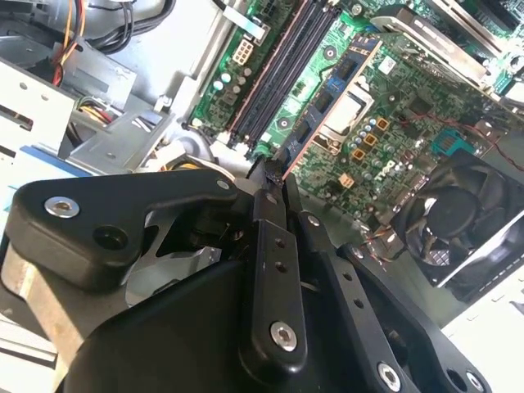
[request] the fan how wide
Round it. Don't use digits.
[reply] nine centimetres
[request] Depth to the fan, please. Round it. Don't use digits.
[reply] twenty-five centimetres
